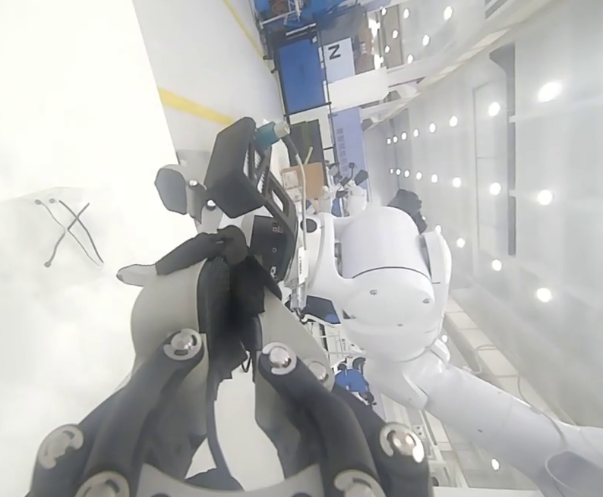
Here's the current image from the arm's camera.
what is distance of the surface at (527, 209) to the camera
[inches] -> Estimated at 228in.
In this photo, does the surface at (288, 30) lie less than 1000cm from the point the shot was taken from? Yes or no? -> yes
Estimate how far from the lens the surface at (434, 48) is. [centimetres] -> 671cm from the camera.
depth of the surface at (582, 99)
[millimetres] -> Maybe 4996mm.
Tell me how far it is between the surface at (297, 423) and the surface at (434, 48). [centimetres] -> Best guess: 779cm.
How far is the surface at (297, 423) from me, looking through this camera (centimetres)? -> Close to 8cm.
